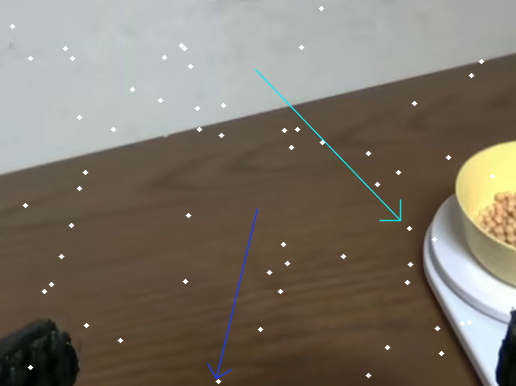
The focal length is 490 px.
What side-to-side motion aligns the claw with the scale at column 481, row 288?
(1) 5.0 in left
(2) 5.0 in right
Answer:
(2)
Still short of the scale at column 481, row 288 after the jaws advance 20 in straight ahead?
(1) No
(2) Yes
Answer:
(1)
